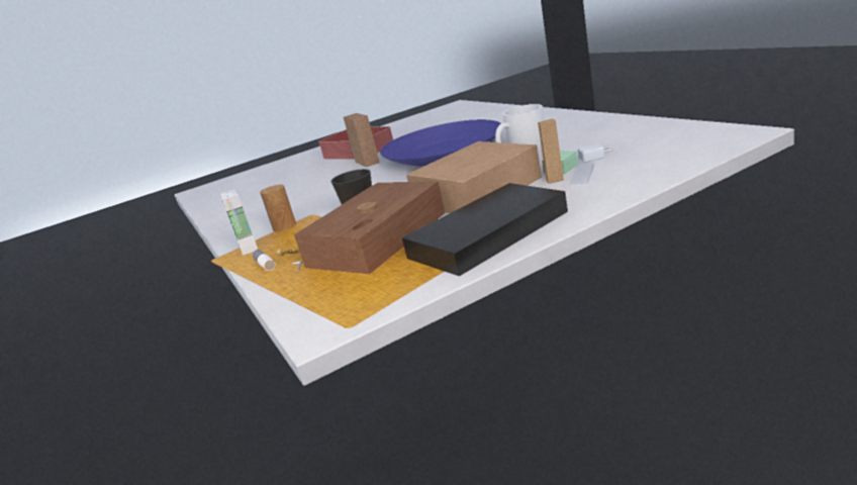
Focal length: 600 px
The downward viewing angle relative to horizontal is 23°.
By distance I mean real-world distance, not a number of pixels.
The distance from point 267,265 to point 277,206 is 7 inches.
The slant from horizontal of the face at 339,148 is 90°.
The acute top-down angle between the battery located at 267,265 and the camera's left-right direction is 58°.
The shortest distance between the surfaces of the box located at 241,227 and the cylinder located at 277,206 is 2 inches.
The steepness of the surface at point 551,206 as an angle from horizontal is 89°.
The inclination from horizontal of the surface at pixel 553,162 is 90°.
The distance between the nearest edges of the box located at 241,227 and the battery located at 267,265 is 2 inches.
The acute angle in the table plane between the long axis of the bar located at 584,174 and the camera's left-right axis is 69°.
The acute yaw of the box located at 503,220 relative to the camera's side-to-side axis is 40°.
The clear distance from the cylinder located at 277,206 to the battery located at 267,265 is 5 inches.
